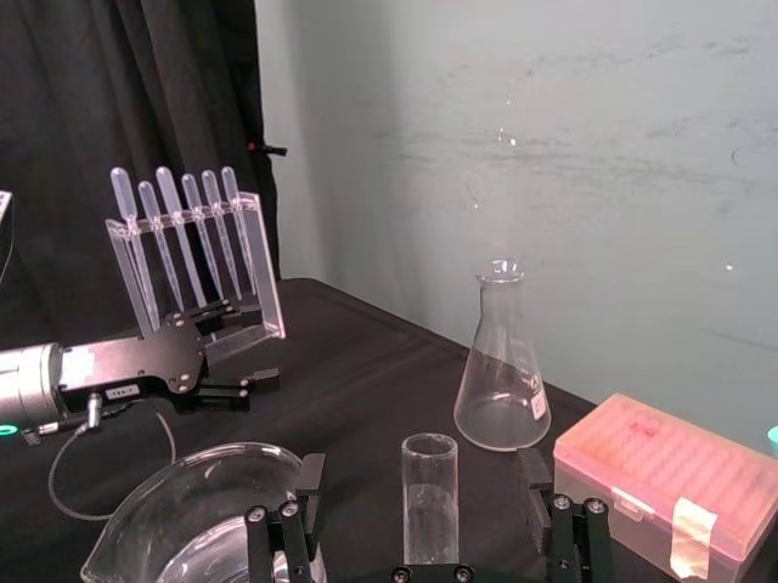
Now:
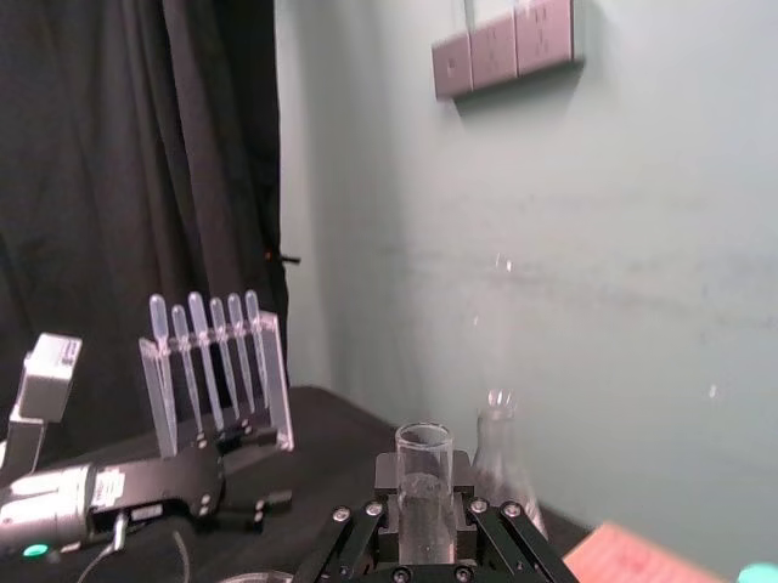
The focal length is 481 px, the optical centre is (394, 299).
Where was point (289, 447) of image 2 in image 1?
[281, 335]
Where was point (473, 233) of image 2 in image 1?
[474, 107]
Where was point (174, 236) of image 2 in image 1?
[143, 119]
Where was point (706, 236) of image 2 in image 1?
[744, 89]
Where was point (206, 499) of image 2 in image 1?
[185, 377]
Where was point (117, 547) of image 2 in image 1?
[92, 424]
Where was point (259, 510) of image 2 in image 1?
[244, 387]
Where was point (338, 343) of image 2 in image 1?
[331, 239]
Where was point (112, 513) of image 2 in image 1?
[83, 391]
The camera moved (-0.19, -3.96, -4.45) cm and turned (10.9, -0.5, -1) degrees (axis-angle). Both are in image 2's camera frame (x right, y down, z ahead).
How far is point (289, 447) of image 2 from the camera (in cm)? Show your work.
Match in image 1: (281, 335)
Lens distortion: small
Without the rotation = (281, 335) rotated by (-10.9, 0.5, 1) degrees = (280, 427)
Disparity in y = 427 - 447 = -20 px
Pixels from centre = 427 - 299 = 128 px
Depth = (focal length * move down - pixels from centre * move ahead) / disparity = (481 * (-3.96) - 128 * (-4.45)) / (-20) = (-1904.76 - (-569.6)) / (-20) = -1335.16 / (-20) = 66.8 cm
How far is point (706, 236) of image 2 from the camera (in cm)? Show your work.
Match in image 1: (744, 89)
Lens distortion: small
Without the rotation = (744, 89) rotated by (-10.9, 0.5, 1) degrees = (732, 195)
Disparity in y = 195 - 236 = -41 px
Pixels from centre = 195 - 299 = -104 px
Depth = (focal length * move down - pixels from centre * move ahead) / disparity = (481 * (-3.96) - (-104) * (-4.45)) / (-41) = (-1904.76 - 462.8) / (-41) = -2367.56 / (-41) = 57.7 cm
